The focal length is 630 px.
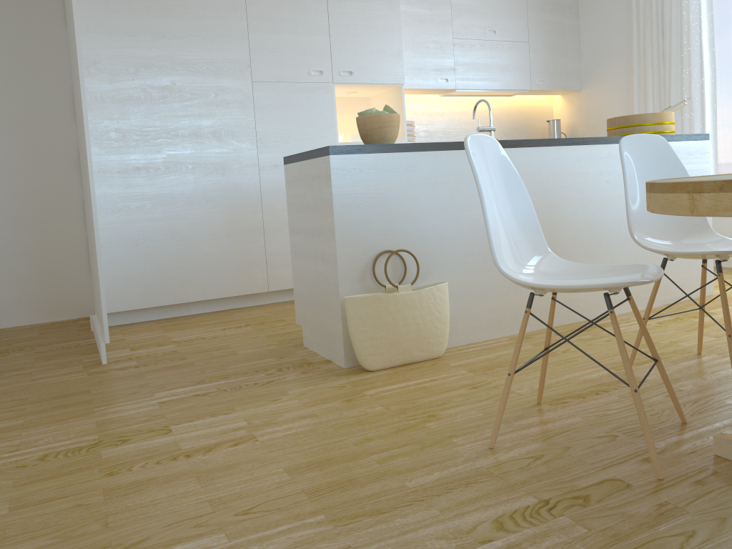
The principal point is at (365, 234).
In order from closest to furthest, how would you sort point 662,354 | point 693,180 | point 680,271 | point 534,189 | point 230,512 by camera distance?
1. point 693,180
2. point 230,512
3. point 662,354
4. point 534,189
5. point 680,271

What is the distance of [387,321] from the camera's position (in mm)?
2628

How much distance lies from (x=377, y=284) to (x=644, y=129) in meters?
1.96

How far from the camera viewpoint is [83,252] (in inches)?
175

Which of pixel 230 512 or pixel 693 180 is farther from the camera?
pixel 230 512

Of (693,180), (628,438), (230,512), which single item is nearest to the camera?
(693,180)

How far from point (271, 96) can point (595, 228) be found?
234 cm

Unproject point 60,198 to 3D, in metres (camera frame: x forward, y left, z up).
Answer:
(4.38, 2.11, 0.25)

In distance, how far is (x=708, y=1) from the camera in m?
4.67

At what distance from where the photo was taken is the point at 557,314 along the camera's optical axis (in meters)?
3.22

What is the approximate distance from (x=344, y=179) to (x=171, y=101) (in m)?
1.94

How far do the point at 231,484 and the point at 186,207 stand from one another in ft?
9.00

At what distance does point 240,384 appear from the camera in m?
2.58

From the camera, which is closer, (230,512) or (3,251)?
(230,512)

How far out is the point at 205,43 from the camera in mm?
4180

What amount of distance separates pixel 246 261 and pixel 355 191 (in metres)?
1.85

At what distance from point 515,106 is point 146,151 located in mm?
3527

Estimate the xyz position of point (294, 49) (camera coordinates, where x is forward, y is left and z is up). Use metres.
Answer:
(4.45, 0.50, 1.30)

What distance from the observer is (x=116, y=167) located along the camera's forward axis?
3.96m

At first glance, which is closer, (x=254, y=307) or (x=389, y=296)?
(x=389, y=296)

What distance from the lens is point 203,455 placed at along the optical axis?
6.17ft

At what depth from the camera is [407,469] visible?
1695mm

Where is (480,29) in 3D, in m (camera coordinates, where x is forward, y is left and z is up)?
(5.37, -0.97, 1.74)
